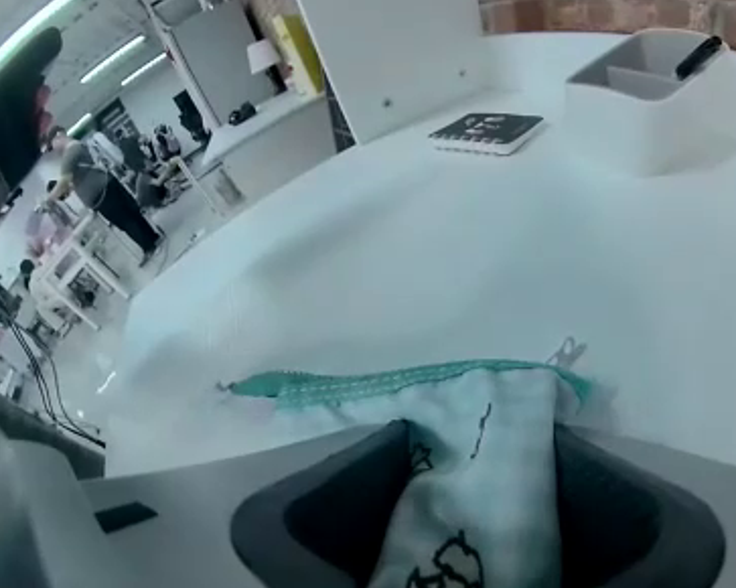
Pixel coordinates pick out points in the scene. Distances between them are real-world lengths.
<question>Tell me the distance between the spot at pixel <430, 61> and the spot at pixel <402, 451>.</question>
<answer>Approximately 17.6 inches.</answer>
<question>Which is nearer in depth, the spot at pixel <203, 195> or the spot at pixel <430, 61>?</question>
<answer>The spot at pixel <430, 61>.</answer>
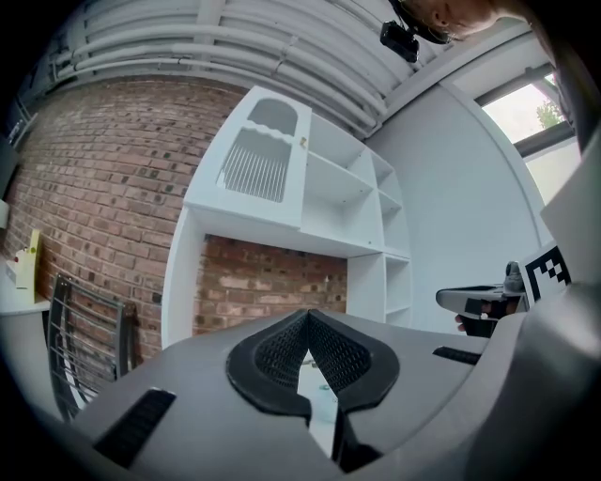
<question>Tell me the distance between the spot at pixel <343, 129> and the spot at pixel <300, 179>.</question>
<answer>Approximately 52.1 inches.</answer>
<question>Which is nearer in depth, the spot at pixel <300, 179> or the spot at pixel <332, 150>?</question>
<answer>The spot at pixel <300, 179>.</answer>
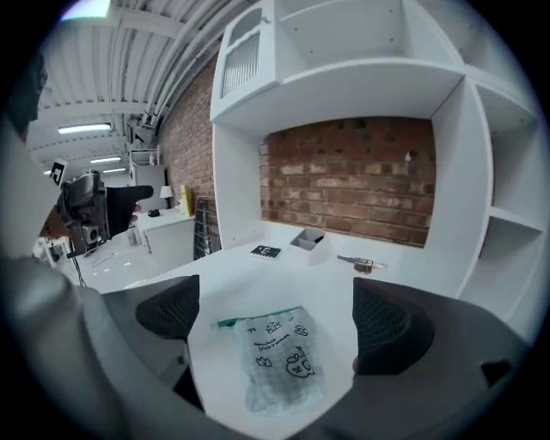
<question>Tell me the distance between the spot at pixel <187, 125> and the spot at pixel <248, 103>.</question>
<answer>Approximately 57.1 inches.</answer>
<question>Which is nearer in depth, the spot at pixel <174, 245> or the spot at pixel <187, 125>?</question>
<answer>The spot at pixel <174, 245>.</answer>
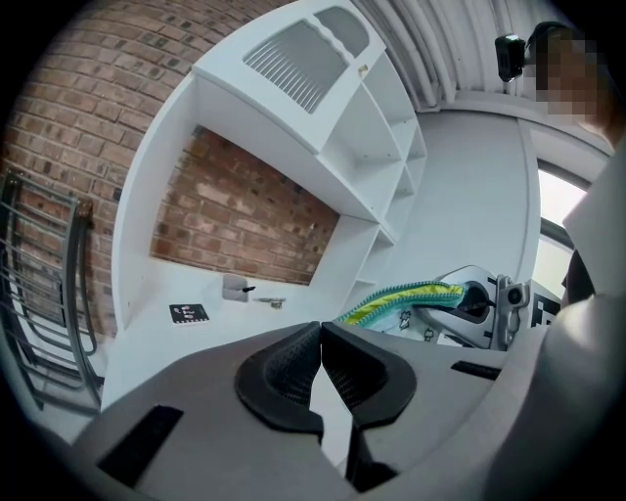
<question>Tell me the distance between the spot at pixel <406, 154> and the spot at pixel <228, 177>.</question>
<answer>Approximately 30.1 inches.</answer>
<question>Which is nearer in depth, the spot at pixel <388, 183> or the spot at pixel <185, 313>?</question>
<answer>The spot at pixel <185, 313>.</answer>
